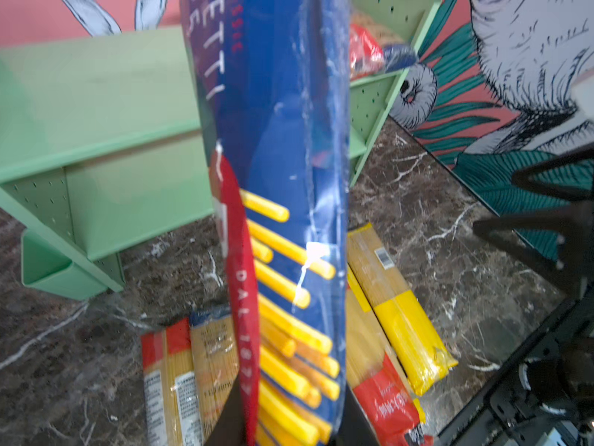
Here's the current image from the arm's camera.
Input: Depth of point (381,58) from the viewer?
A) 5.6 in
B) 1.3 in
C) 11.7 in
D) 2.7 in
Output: C
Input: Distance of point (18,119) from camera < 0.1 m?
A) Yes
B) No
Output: B
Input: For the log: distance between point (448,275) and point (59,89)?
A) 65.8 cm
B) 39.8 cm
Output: A
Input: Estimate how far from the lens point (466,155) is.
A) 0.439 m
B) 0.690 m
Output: B
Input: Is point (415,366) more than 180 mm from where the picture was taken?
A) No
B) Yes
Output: B
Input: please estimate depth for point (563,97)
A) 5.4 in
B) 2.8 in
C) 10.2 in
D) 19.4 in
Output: D
